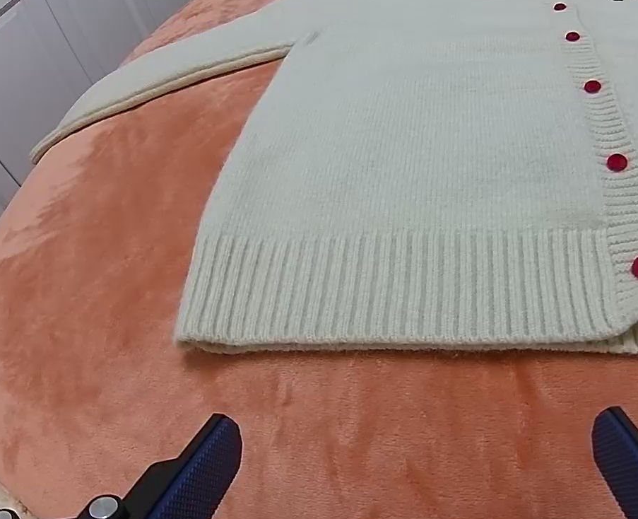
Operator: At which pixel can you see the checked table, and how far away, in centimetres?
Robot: I can't find the checked table in this picture.
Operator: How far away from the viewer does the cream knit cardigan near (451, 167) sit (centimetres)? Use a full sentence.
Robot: From where the picture was taken, the cream knit cardigan near (451, 167) is about 24.2cm away.
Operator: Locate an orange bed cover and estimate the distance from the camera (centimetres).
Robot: (387, 464), 16.1cm
